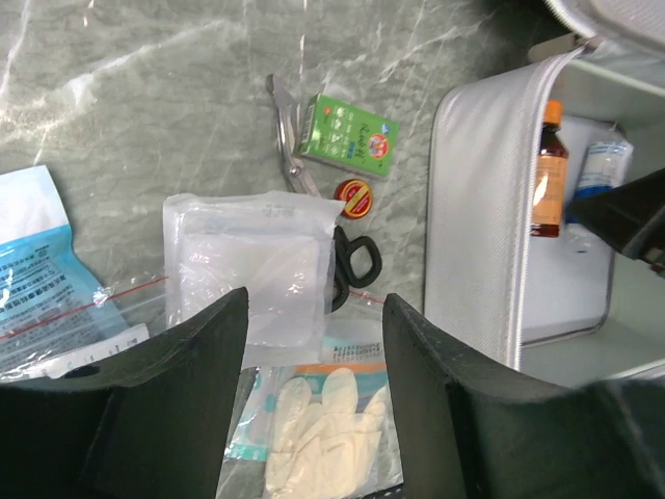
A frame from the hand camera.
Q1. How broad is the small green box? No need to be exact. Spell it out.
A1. Thirty-six millimetres

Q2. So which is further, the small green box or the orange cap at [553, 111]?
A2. The orange cap

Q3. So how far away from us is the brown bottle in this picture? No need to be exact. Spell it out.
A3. Two hundred eighty-six millimetres

